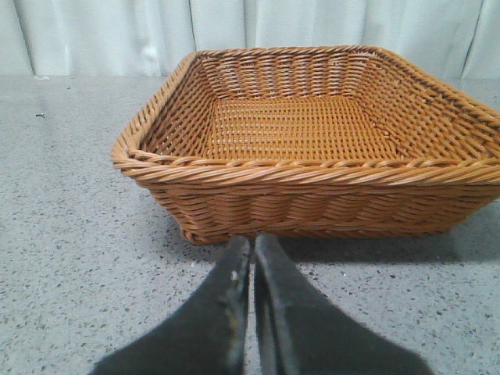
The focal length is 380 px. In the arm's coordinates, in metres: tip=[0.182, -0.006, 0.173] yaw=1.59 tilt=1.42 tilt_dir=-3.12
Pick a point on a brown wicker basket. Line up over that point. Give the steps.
Brown wicker basket: at (312, 176)
Going straight down, the gripper lands: below the picture
Offset right in the picture: about 0.032 m
Offset up in the picture: about 0.078 m
Picture right, in the arm's axes = (cos(yaw), sin(yaw)) = (cos(1.59), sin(1.59)) = (-0.019, 1.000)
Picture up, in the arm's axes = (-sin(yaw), cos(yaw)) = (-1.000, -0.019)
Move = offset right * picture right + offset up * picture up = 0.032 * (-0.019, 1.000) + 0.078 * (-1.000, -0.019) = (-0.079, 0.031) m
Goal = tip + move = (0.182, -0.006) + (-0.079, 0.031) = (0.103, 0.025) m
Distance to move = sqrt((-0.079)^2 + 0.031^2) = 0.085 m
Lined up before moving (within 0.02 m)? 0.085 >= 0.02, so no
